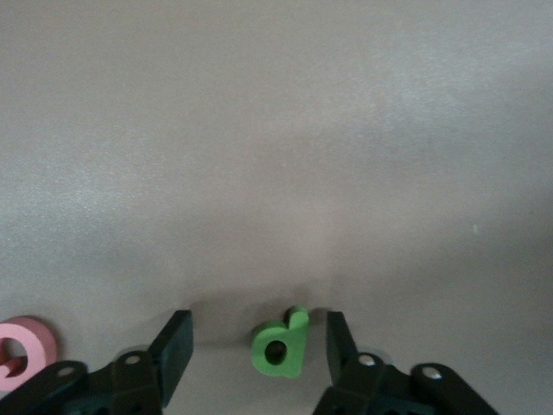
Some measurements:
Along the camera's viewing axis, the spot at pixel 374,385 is 0.10 m out.
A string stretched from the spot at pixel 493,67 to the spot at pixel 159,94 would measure 0.15 m.
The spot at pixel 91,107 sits 0.15 m from the camera.
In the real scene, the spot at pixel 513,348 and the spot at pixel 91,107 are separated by 0.23 m, point to point.
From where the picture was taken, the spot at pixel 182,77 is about 0.14 m away.
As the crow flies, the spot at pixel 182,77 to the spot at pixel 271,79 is 0.04 m.
